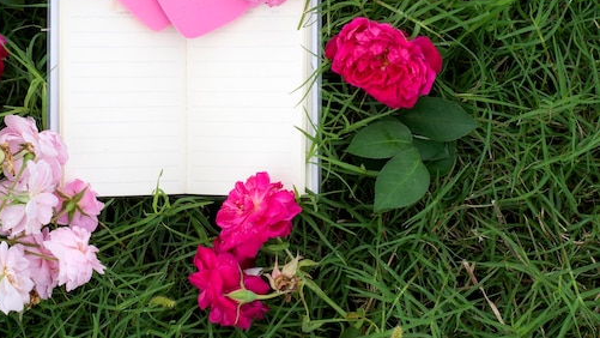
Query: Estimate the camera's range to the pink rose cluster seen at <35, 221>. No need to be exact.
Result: About 83 centimetres from the camera.
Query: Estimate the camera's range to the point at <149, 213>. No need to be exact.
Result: About 90 centimetres from the camera.
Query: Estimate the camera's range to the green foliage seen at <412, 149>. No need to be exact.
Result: About 87 centimetres from the camera.
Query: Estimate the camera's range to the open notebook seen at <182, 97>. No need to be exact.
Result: About 90 centimetres from the camera.
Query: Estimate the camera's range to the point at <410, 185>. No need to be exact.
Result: About 86 centimetres from the camera.
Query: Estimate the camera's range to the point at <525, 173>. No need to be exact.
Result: About 91 centimetres from the camera.
